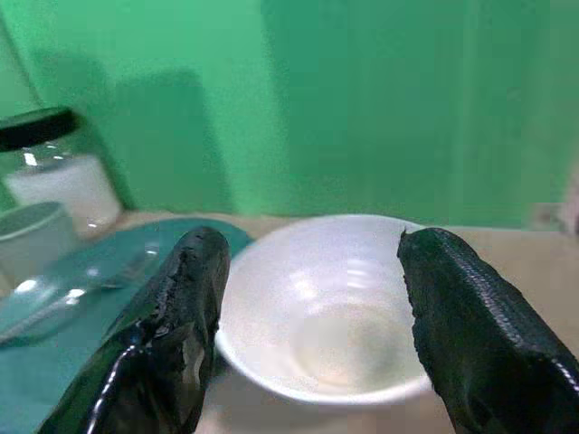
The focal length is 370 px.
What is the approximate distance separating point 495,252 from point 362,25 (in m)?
0.222

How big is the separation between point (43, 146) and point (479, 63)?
449mm

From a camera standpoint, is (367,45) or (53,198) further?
(53,198)

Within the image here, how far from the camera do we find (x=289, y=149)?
374mm

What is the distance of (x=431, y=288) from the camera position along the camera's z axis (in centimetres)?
8.1

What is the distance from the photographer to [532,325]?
61 mm

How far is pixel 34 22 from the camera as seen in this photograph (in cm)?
43.4

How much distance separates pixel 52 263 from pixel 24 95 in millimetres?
267

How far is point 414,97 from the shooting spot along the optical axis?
0.999ft

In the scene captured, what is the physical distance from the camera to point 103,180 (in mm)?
470

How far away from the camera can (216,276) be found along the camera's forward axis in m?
0.090

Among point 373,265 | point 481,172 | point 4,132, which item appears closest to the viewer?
point 373,265

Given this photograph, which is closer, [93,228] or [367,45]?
[367,45]

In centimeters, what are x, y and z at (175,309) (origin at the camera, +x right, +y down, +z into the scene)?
(-2.1, 1.7, 6.7)

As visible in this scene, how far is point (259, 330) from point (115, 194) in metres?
0.367

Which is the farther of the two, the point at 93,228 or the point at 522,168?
the point at 93,228

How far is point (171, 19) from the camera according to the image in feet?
1.184

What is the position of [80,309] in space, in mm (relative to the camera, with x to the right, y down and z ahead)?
(-187, 84, 325)

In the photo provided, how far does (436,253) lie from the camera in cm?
8.2

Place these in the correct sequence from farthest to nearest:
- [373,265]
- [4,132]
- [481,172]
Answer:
[4,132]
[481,172]
[373,265]

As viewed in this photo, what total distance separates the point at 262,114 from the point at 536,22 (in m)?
0.231

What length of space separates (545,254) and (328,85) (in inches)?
9.11

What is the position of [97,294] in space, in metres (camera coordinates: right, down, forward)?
(-0.178, 0.074, 0.339)
